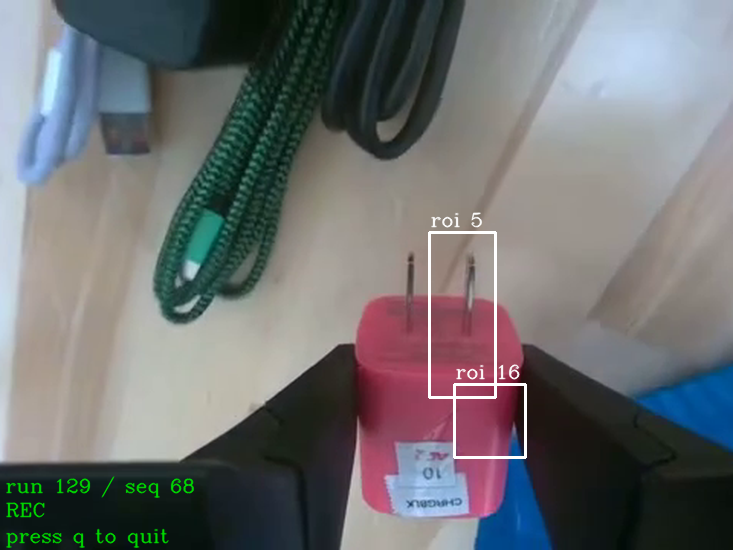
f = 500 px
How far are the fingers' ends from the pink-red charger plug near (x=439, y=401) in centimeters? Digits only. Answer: 1.9
